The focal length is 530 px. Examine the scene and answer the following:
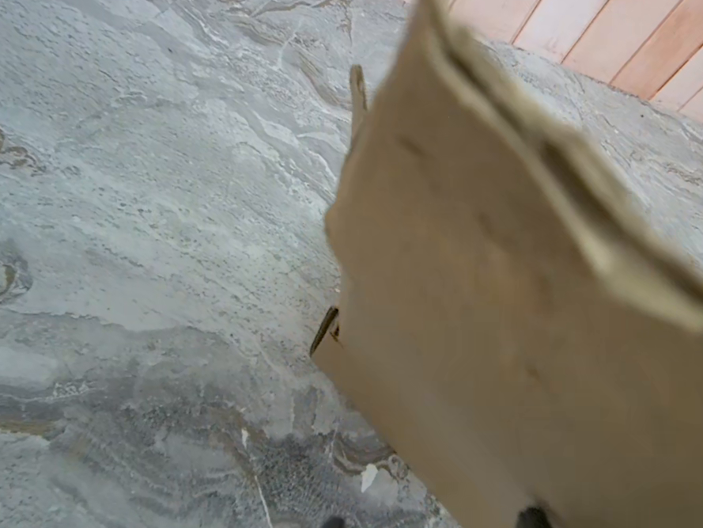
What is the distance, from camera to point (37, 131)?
0.950 ft

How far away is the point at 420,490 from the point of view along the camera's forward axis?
272 mm

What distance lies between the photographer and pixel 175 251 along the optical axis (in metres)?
0.287

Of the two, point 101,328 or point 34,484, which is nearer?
point 34,484

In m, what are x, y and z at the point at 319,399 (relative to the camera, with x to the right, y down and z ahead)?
(-0.014, 0.063, 0.277)

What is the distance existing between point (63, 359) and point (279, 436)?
9.6 cm

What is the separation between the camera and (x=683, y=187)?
0.508 metres

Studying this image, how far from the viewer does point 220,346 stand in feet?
0.893

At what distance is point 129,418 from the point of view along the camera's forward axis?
246 mm

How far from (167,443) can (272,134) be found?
17.8 cm

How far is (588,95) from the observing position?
51.5 centimetres

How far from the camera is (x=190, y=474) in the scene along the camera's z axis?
244 millimetres

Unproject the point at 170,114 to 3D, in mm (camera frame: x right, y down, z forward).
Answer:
(-101, -81, 322)

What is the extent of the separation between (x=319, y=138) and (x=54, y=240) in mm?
157

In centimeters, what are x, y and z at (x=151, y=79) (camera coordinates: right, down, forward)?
(-11.3, -10.1, 32.8)

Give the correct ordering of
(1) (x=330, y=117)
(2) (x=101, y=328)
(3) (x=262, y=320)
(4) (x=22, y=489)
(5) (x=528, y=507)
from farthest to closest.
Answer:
(1) (x=330, y=117), (3) (x=262, y=320), (2) (x=101, y=328), (4) (x=22, y=489), (5) (x=528, y=507)

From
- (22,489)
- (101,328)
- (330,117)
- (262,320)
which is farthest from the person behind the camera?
(330,117)

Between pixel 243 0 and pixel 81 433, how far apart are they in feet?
0.927

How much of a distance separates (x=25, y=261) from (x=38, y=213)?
2.4cm

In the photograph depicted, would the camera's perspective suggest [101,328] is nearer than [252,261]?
Yes

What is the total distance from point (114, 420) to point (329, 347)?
9.5cm

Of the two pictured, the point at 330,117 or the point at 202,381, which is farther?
the point at 330,117

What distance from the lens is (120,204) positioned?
28.7 cm
